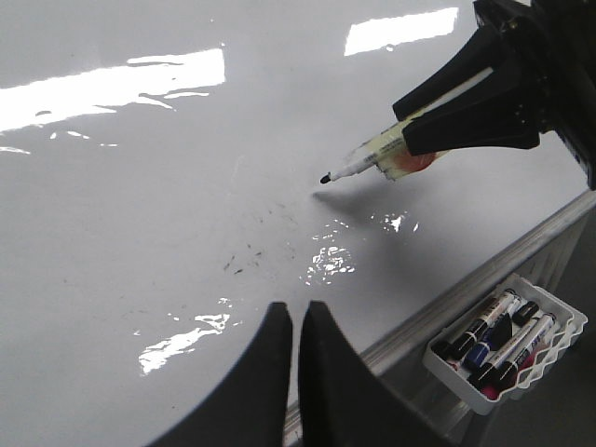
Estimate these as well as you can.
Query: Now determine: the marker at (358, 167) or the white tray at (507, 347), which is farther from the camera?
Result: white tray
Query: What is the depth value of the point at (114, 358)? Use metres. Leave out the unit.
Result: 0.222
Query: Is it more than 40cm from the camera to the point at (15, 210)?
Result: nope
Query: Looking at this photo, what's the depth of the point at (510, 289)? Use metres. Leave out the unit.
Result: 0.611
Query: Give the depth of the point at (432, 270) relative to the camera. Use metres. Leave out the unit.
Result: 0.343
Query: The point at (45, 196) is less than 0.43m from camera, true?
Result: yep
